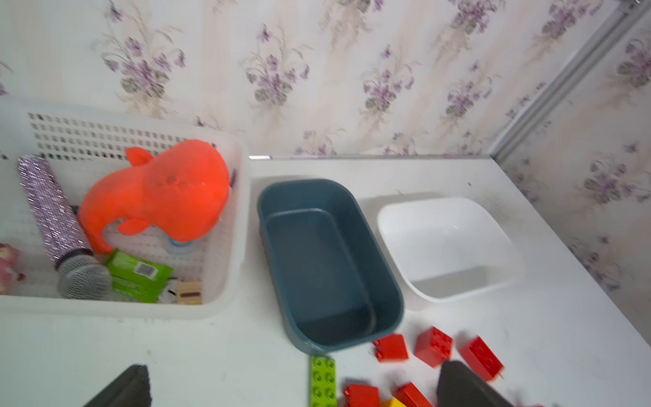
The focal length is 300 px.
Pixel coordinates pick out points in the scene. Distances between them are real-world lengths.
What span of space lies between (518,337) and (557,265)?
228 mm

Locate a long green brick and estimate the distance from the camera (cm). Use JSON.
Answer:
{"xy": [323, 386], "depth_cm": 36.4}

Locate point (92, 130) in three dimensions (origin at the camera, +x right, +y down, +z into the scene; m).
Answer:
(-0.343, -0.100, 0.406)

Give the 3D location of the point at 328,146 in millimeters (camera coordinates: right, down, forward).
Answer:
(3, -118, 667)

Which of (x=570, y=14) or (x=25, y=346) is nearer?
(x=25, y=346)

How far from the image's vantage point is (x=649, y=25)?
63.8cm

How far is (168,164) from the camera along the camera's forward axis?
373mm

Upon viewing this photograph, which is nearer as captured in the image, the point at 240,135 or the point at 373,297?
the point at 373,297

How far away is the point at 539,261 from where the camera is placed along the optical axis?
2.104 feet

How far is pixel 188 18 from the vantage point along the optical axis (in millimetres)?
413

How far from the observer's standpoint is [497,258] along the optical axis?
1.832ft

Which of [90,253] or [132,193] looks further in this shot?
[132,193]

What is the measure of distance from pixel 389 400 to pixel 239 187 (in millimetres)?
313

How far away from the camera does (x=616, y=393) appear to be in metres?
0.506

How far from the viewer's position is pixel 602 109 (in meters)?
0.707

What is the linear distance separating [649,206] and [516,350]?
42.9 cm

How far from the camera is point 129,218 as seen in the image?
38.2 cm

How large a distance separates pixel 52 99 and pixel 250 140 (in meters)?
0.316
